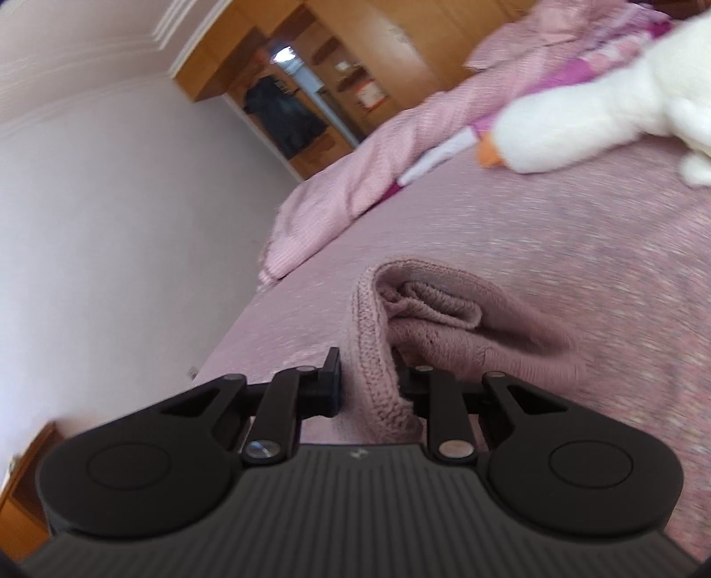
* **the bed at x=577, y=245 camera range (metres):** 0.29
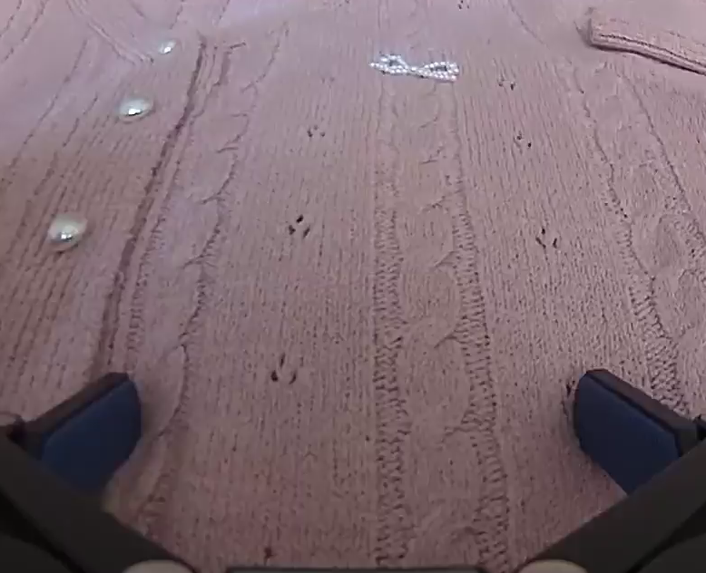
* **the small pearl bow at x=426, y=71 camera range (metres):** 0.27
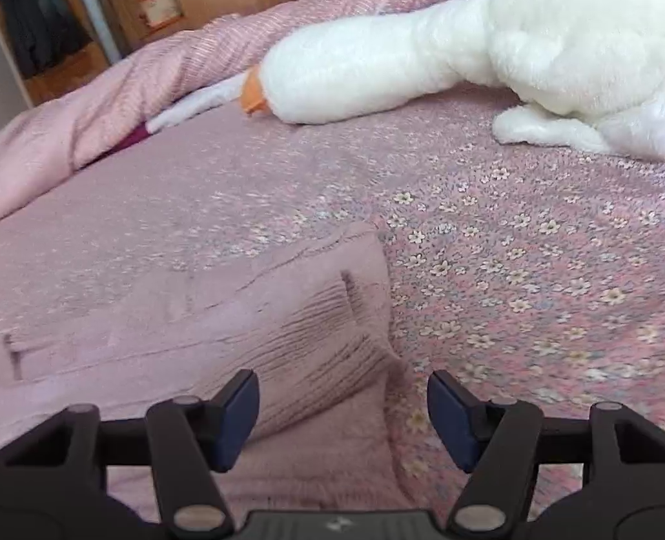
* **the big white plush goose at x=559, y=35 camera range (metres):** 0.29
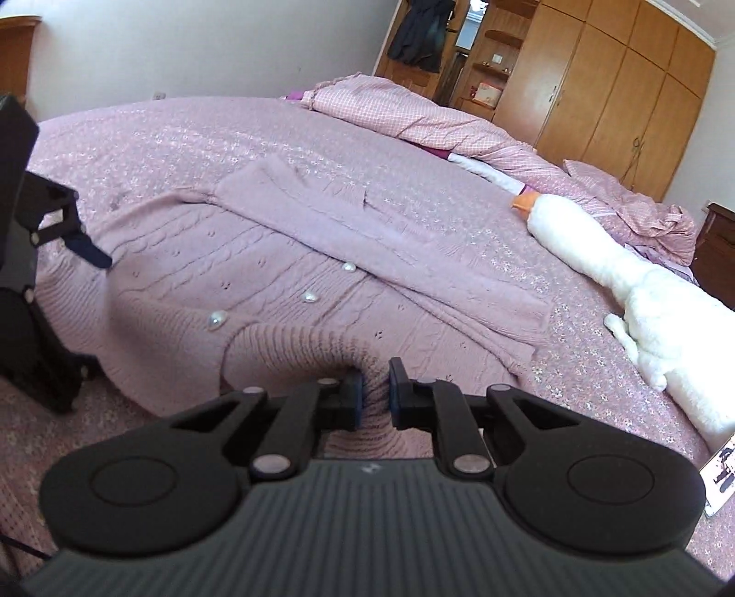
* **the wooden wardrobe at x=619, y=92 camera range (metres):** 1.89
